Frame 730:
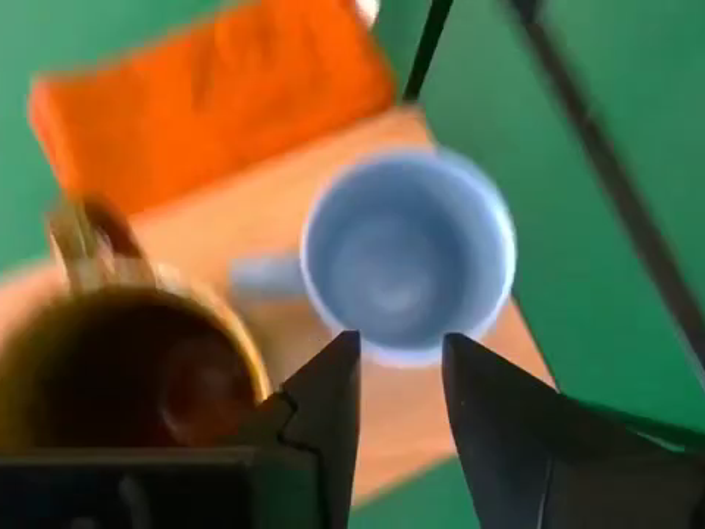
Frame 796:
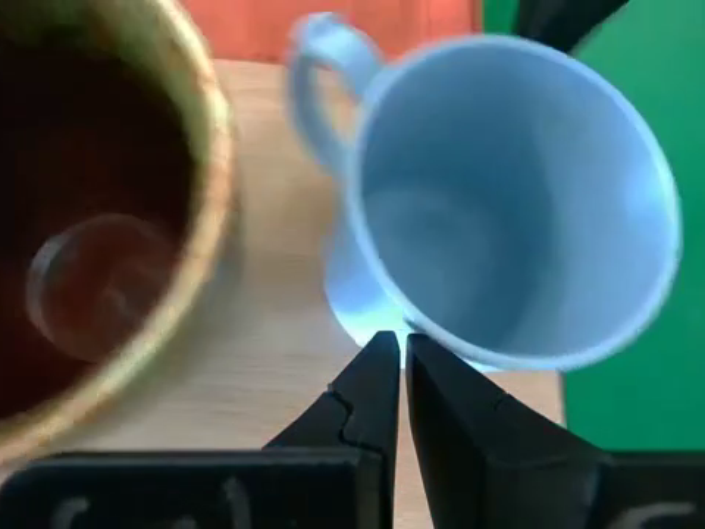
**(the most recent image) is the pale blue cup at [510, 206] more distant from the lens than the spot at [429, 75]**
yes

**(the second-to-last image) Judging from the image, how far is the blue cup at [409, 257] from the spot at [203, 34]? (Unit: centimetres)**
Close to 22.9 cm.

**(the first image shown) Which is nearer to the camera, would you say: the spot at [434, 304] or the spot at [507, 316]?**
Pretty sure it's the spot at [434, 304].

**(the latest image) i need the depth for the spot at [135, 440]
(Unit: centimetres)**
The camera is 18.8 cm from the spot at [135, 440].

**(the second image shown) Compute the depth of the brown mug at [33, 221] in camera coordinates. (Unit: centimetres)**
Close to 17.4 cm.

